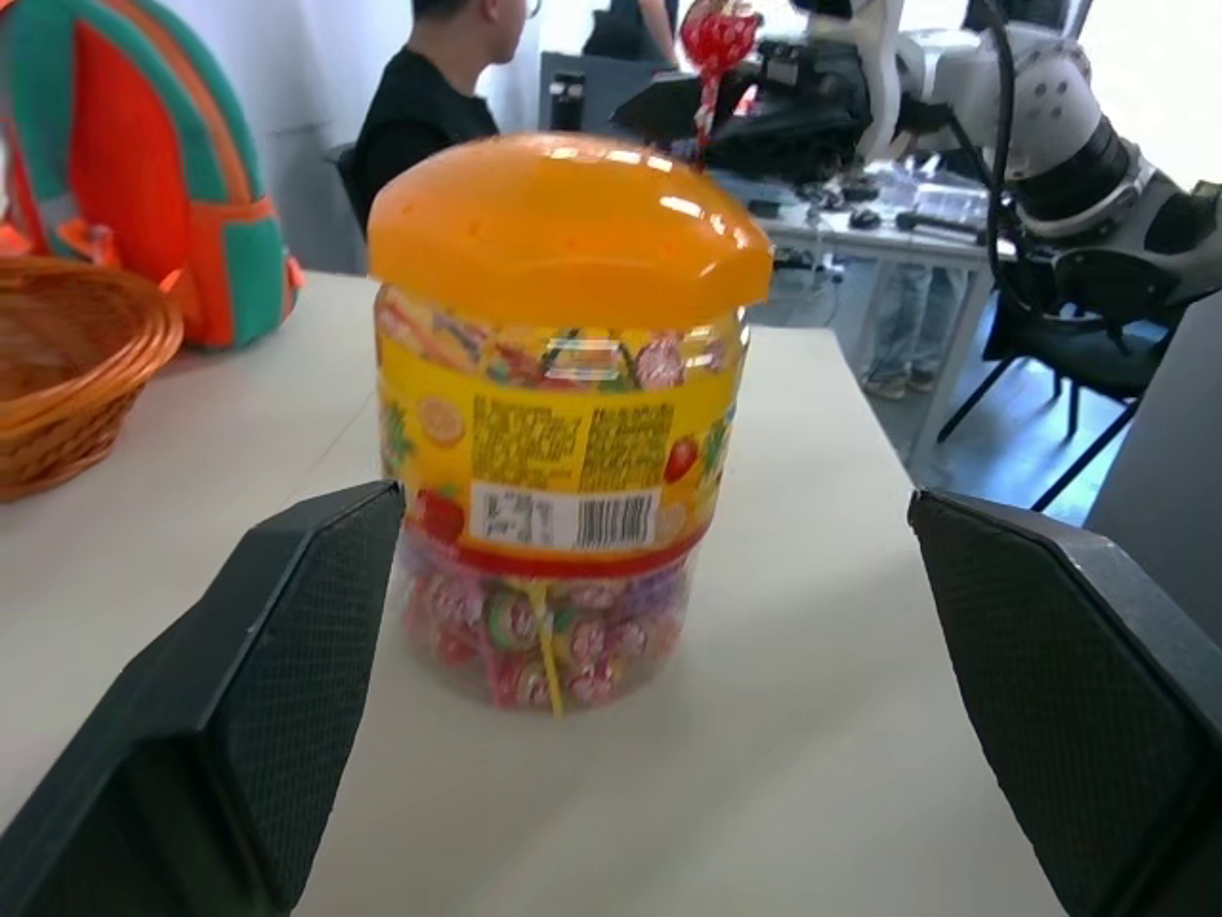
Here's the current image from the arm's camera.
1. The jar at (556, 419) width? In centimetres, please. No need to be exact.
13 centimetres
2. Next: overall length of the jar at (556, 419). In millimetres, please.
216 millimetres
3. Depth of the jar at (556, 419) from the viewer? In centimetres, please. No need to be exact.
23 centimetres
